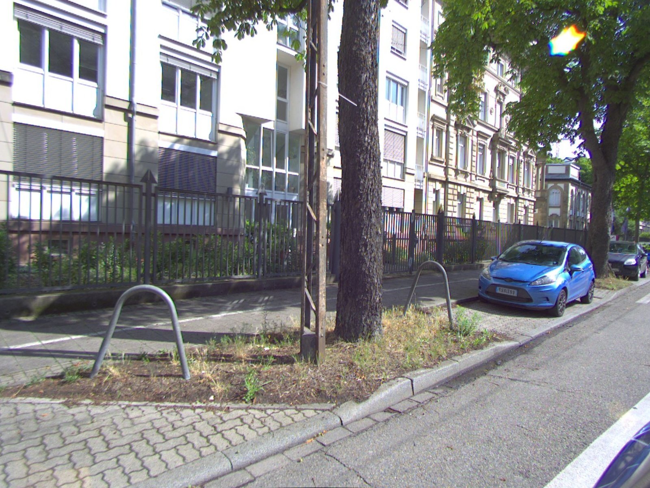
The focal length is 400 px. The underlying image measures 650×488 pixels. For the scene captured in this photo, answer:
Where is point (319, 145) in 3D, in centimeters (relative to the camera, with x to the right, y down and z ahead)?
(-5, -95, 405)

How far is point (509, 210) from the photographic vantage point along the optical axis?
1390 inches

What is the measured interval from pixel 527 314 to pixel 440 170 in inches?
737

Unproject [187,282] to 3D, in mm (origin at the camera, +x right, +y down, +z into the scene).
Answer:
(-2661, 715, 7761)

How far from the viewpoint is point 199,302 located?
7.17 metres

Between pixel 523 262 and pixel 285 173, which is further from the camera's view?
pixel 285 173

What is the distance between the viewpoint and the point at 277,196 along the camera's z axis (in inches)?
679

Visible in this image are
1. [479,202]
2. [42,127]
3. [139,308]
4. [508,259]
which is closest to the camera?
[139,308]

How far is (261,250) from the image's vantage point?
8.89 meters

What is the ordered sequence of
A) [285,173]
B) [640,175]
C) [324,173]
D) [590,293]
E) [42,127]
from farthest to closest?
1. [640,175]
2. [285,173]
3. [42,127]
4. [590,293]
5. [324,173]

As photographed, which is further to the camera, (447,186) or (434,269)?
(447,186)

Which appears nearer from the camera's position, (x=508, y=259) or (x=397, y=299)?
(x=397, y=299)

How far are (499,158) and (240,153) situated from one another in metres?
23.2

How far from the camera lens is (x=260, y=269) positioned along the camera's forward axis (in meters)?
8.93

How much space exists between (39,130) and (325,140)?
10418mm

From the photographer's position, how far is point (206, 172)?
48.9 feet

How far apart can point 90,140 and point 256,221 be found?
21.4 feet

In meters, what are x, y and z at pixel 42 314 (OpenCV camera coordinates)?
(-4.19, 1.00, 5.93)

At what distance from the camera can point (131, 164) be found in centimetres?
1227

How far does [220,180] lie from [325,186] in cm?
1132

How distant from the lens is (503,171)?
1277 inches

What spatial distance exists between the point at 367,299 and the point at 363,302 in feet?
1.19

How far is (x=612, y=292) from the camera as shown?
11371 mm
